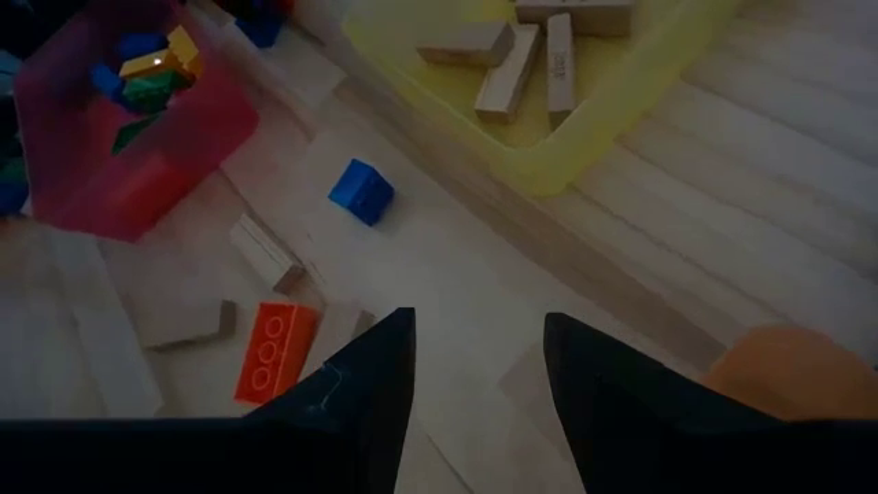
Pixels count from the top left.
Would taping a card over the left half of the image leave the red block @ <284, 328> mostly uncovered? -> no
Sorting the image centre and the red block @ <284, 328> by x ascending, which comes first, the centre or the object? -> the object
